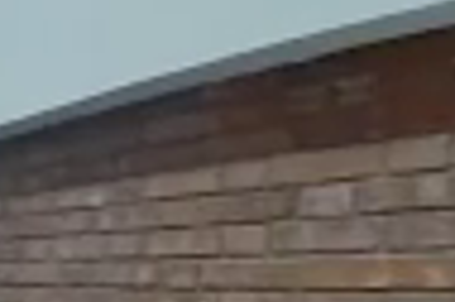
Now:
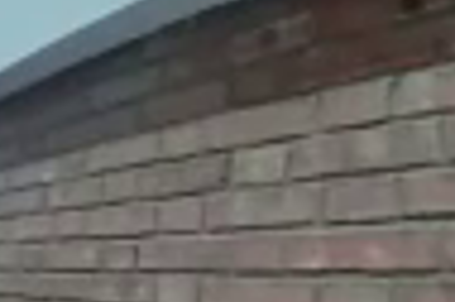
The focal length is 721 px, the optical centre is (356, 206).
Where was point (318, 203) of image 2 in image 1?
[383, 233]
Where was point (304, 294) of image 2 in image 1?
out of view
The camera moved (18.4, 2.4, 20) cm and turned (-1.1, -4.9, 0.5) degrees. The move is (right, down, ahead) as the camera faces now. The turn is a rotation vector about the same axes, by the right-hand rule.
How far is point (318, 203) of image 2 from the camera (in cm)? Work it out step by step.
In image 1: (383, 233)
Lens distortion: small
Corrected for the turn = (383, 233) rotated by (1.1, 4.9, -0.5) degrees = (445, 219)
Disparity in x = 445 - 318 = 127 px
Pixels from centre = 445 - 356 = 89 px
Depth = (focal length * move right - pixels from centre * move ahead) / disparity = (721 * 18.4 - 89 * 20) / 127 = (13266.4 - 1780) / 127 = 11486.4 / 127 = 90.4 cm
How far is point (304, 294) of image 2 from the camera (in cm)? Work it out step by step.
In image 1: out of view, so can't triangulate
Estimated depth ~ 91.5 cm
